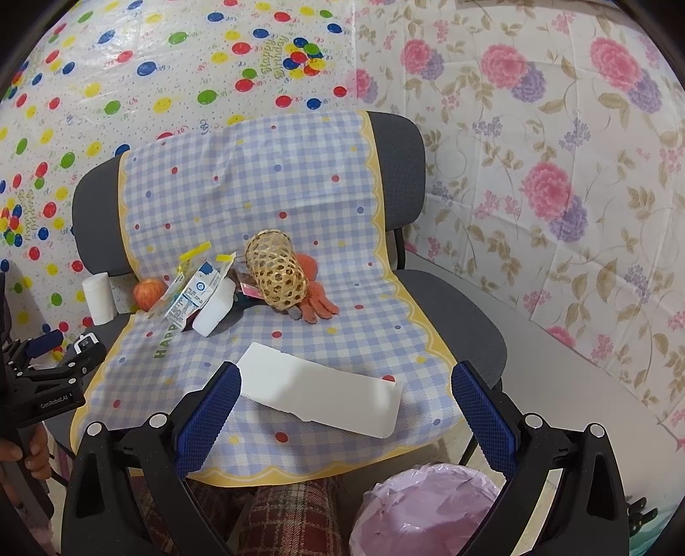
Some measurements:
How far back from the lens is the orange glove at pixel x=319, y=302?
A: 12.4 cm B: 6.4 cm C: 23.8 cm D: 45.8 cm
D
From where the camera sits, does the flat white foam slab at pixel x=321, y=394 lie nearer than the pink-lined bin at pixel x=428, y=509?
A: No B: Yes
B
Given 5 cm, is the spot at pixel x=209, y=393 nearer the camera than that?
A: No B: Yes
A
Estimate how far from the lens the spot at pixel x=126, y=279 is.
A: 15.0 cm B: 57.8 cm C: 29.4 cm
B
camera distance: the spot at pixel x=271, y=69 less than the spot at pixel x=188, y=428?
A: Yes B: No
B
